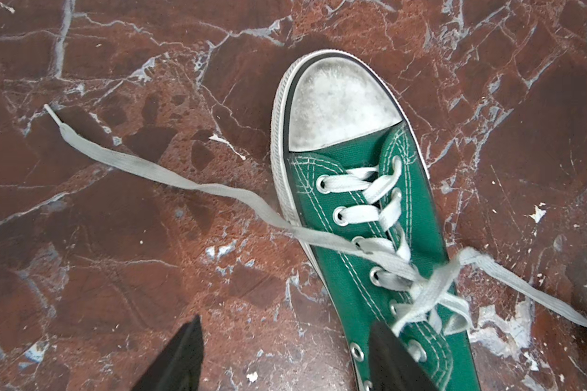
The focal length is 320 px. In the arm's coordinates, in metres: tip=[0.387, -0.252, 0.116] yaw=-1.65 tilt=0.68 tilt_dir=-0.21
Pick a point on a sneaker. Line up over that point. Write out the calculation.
Sneaker: pixel (347, 161)
Going straight down, the gripper lands at: (264, 285)
Gap right in the picture ≈ 0.043 m
Gap up in the picture ≈ 0.066 m
Picture right, in the arm's axes = (cos(yaw), sin(yaw)) = (cos(-1.65), sin(-1.65)) = (-0.079, -0.997)
Picture up, in the arm's axes = (-sin(yaw), cos(yaw)) = (0.997, -0.079)
Move = gap right × picture right + gap up × picture up = 0.043 × (-0.079, -0.997) + 0.066 × (0.997, -0.079) = (0.062, -0.048) m
Target = tip + move = (0.387, -0.252) + (0.062, -0.048) = (0.449, -0.300) m
Distance to move = √(0.062² + (-0.048)²) = 0.078 m
Lined up before the move (within 0.02 m)? 0.078 ≥ 0.02, so no
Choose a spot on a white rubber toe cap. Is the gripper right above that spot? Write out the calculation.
White rubber toe cap: pixel (344, 107)
Going straight down, the gripper lands at: (264, 285)
Gap right in the picture ≈ 0.042 m
Gap up in the picture ≈ 0.095 m
Picture right, in the arm's axes = (cos(yaw), sin(yaw)) = (cos(-1.65), sin(-1.65)) = (-0.079, -0.997)
Picture up, in the arm's axes = (-sin(yaw), cos(yaw)) = (0.997, -0.079)
Move = gap right × picture right + gap up × picture up = 0.042 × (-0.079, -0.997) + 0.095 × (0.997, -0.079) = (0.091, -0.049) m
Target = tip + move = (0.387, -0.252) + (0.091, -0.049) = (0.478, -0.301) m
Distance to move = √(0.091² + (-0.049)²) = 0.103 m
Lined up (within 0.02 m)? 0.103 ≥ 0.02, so no
